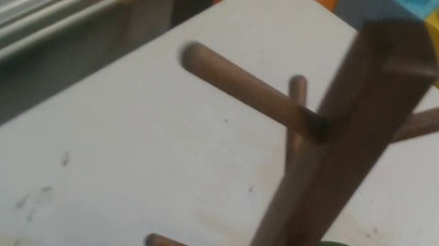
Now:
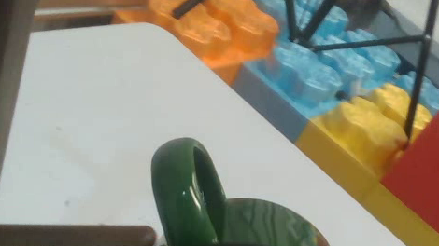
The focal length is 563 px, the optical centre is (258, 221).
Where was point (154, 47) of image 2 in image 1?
[278, 3]
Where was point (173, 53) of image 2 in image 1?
[295, 4]
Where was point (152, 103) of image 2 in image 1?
[289, 68]
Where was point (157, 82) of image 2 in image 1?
[288, 43]
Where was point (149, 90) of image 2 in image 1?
[284, 55]
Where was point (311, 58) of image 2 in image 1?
out of view
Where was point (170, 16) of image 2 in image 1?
out of view
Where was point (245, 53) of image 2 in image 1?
out of view
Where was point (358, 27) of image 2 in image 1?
out of view
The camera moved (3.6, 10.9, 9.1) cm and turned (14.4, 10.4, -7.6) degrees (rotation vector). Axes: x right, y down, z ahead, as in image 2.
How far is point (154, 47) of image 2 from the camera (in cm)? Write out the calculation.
In image 1: (278, 3)
Lens distortion: small
With the camera's turn undone = (278, 3) rotated by (-14.4, -10.4, 7.6) degrees = (195, 151)
Parallax in y = 151 - 47 = 104 px
Pixels from centre = 151 - 221 = -70 px
Depth = (focal length · move down - pixels from centre · move ahead) / parallax = (563 · 10.9 - (-70) · 9.1) / 104 = (6136.7 - (-637)) / 104 = 6773.7 / 104 = 65.1 cm
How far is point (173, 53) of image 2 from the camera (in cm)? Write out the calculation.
In image 1: (295, 4)
Lens distortion: small
With the camera's turn undone = (295, 4) rotated by (-14.4, -10.4, 7.6) degrees = (211, 155)
Parallax in y = 155 - 53 = 102 px
Pixels from centre = 155 - 221 = -66 px
Depth = (focal length · move down - pixels from centre · move ahead) / parallax = (563 · 10.9 - (-66) · 9.1) / 102 = (6136.7 - (-600.6)) / 102 = 6737.3 / 102 = 66.1 cm
